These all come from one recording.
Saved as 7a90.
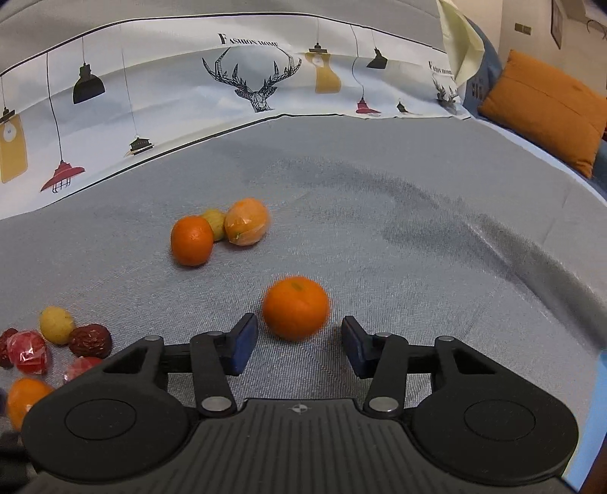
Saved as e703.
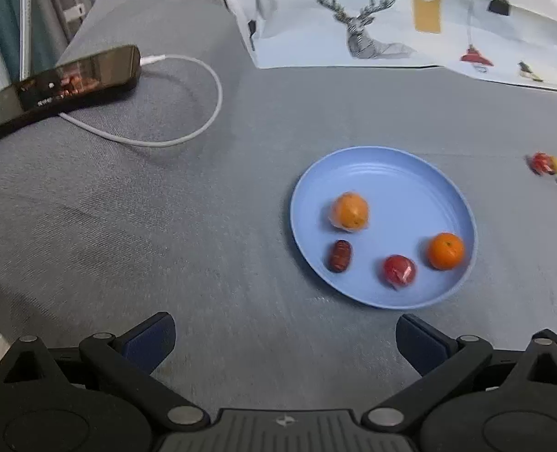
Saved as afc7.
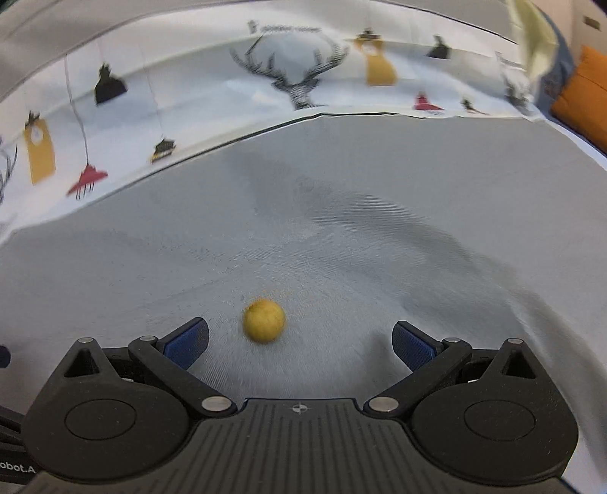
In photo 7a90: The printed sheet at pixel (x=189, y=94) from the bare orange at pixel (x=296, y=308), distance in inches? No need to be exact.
~18 inches
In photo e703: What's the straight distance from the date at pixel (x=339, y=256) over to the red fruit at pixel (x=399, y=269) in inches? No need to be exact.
~2 inches
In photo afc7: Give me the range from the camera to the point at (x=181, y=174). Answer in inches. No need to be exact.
~12 inches
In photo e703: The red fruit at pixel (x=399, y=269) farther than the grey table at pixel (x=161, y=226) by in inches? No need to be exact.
~2 inches
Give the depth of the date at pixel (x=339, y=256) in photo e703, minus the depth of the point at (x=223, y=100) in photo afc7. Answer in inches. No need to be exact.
-3 inches
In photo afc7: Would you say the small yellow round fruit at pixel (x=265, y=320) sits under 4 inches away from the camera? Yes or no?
no
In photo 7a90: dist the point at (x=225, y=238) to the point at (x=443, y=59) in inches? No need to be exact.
~36 inches
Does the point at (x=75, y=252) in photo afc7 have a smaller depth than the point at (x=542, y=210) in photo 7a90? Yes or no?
yes
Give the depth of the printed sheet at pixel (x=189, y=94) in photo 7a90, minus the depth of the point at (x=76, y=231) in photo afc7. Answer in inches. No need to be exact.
6 inches
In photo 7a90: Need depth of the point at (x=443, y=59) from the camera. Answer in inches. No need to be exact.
~26 inches
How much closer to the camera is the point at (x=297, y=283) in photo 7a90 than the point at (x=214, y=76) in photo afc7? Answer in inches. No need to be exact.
9 inches
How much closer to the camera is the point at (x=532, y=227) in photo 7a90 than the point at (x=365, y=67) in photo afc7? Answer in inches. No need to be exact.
6 inches
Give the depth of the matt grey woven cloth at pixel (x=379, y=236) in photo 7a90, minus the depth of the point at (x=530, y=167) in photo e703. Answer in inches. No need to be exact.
-7 inches
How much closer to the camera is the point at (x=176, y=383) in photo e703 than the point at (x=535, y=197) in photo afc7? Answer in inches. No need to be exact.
2 inches
